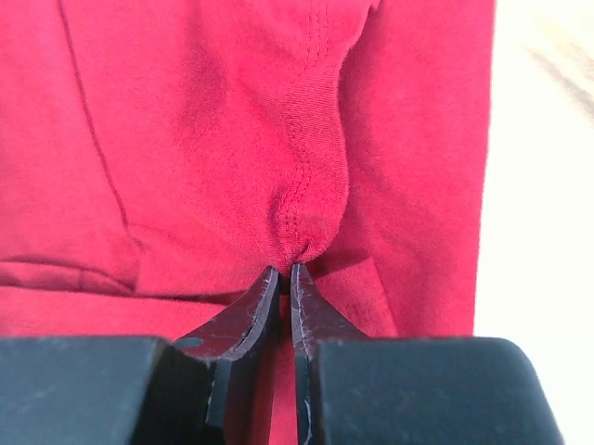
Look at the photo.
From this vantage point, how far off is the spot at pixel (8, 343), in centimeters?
3.5
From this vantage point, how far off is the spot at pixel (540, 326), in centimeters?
16.0
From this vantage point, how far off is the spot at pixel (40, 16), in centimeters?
16.7
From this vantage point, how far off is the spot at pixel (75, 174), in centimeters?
17.3
